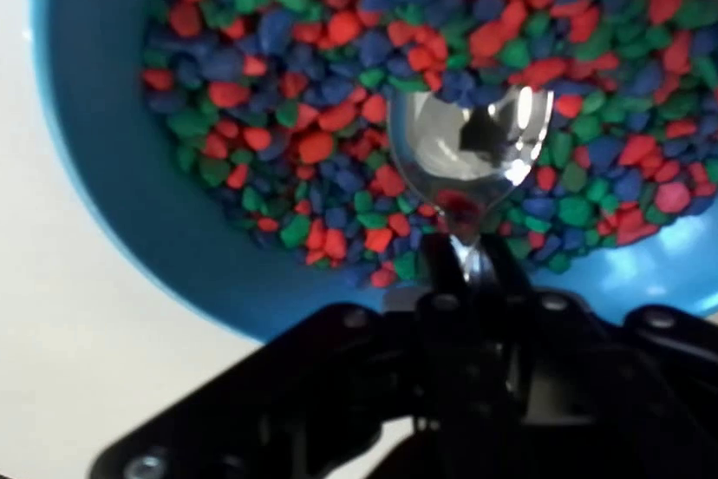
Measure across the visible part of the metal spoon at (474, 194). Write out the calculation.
True span ≈ 4.3 cm
Edge pixels: (469, 109), (479, 279)
Span in pixels = sqrt((479 - 469)^2 + (279 - 109)^2) = 170 px
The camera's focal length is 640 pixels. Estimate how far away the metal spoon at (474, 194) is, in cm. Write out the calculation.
Depth = focal length * true span / span in pixels = 640 * 4.3 / 170 = 16.2 cm
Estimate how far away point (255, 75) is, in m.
0.13
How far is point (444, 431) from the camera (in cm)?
8.4
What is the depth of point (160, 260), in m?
0.14
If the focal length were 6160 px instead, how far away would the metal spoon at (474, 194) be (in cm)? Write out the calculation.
Depth = focal length * true span / span in pixels = 6160 * 4.3 / 170 = 155.8 cm
